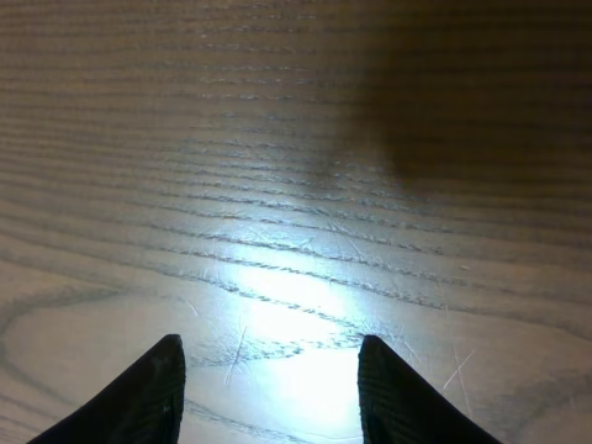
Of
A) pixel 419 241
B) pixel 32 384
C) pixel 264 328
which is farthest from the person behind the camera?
pixel 32 384

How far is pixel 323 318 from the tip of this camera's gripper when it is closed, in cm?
5.9

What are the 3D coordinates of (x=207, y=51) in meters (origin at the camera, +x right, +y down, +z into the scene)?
(-0.030, -0.058, 0.133)

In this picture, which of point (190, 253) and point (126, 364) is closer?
point (190, 253)

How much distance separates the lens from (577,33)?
0.371 ft

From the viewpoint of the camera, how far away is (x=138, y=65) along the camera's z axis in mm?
138

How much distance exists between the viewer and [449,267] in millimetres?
137

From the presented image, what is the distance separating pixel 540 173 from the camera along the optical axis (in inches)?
4.90

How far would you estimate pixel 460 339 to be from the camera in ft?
0.472

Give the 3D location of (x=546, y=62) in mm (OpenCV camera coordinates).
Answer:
(71, -45, 116)

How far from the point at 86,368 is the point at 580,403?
0.659 ft

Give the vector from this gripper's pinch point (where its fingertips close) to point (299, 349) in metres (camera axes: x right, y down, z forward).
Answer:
(0.007, 0.016, 0.063)

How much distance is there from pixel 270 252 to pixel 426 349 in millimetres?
66

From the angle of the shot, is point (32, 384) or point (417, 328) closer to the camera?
point (417, 328)

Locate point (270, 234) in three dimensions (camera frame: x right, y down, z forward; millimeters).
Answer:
(-9, 5, 147)

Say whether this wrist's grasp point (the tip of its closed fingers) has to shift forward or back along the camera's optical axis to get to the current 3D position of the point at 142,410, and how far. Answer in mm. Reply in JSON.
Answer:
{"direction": "back", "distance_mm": 31}

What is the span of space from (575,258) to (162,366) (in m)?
0.126

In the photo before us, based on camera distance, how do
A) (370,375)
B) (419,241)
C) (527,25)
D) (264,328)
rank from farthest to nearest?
(264,328)
(419,241)
(527,25)
(370,375)

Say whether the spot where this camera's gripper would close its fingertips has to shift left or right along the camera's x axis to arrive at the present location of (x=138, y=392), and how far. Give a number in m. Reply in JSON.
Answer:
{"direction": "left", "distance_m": 0.020}

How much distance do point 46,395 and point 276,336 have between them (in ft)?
0.432

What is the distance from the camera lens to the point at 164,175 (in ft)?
0.486

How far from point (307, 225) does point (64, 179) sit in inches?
3.98

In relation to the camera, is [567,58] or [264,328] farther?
[264,328]

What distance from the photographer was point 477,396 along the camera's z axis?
0.149 metres

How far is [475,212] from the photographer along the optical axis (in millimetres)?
131

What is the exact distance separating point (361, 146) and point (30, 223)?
144 millimetres

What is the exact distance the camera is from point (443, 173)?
13.0 cm
